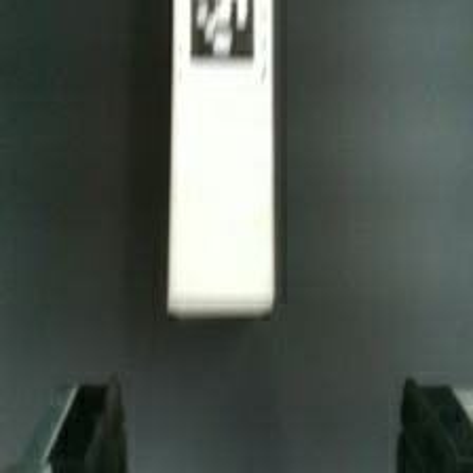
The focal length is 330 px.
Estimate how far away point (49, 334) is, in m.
0.122
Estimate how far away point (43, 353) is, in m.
0.122
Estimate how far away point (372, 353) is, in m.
0.128
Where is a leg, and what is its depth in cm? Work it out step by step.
Pixel: (222, 180)
Opposite edges: (172, 159), (273, 159)
Size in pixels = 273 − 172 = 101 px
Real size ≈ 3.1 cm
Depth = focal length × real size ÷ size in pixels = 330 × 3.1 ÷ 101 = 10.1 cm
